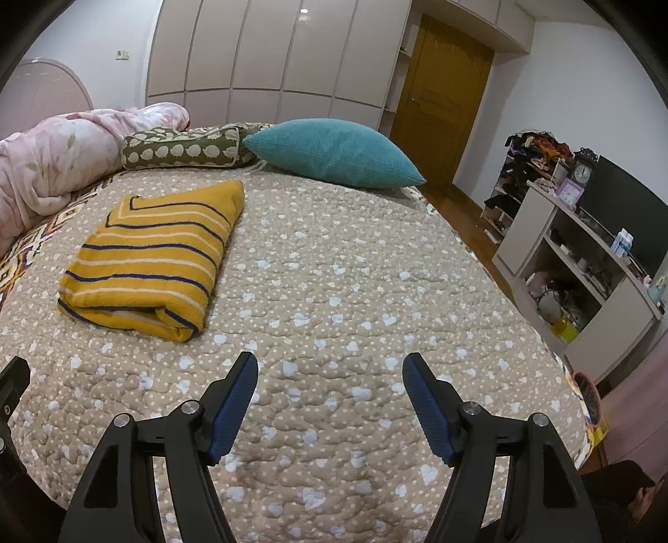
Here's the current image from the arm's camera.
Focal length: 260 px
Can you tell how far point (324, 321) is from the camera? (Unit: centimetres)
Roughly 26.7 centimetres.
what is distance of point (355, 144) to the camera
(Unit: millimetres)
525 millimetres, roughly.
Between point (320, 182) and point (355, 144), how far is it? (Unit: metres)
Close to 0.130 metres.
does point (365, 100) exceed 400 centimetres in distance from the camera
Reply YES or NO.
NO
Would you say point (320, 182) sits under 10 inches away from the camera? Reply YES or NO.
NO
